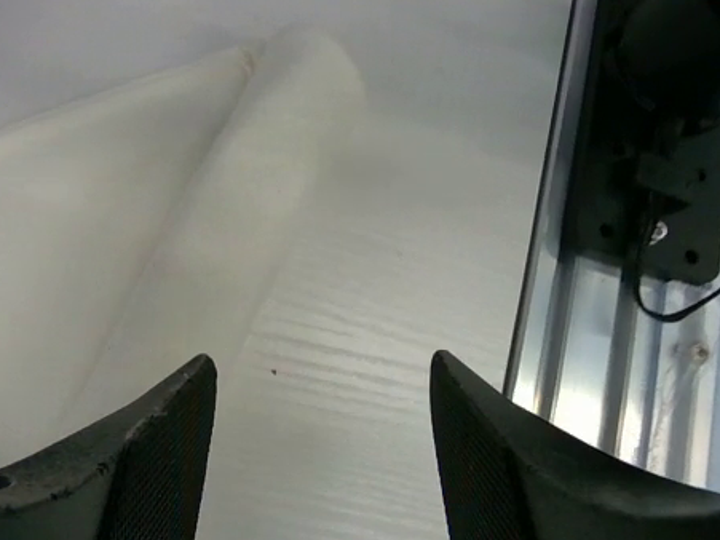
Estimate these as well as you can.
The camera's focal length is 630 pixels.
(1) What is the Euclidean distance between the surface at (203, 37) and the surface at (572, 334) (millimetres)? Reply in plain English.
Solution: The surface at (203, 37) and the surface at (572, 334) sit about 206 mm from each other.
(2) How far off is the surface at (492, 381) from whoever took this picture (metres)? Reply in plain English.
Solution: The depth of the surface at (492, 381) is 0.259 m.
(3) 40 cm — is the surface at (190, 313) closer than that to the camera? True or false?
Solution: true
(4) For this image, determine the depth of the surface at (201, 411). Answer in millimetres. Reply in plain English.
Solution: The surface at (201, 411) is at a depth of 130 mm.
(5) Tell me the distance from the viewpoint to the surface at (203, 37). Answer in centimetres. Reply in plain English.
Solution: Relative to the camera, the surface at (203, 37) sits at a depth of 27.5 cm.
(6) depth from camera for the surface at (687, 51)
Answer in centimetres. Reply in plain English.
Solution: The surface at (687, 51) appears at a camera distance of 25.2 cm.
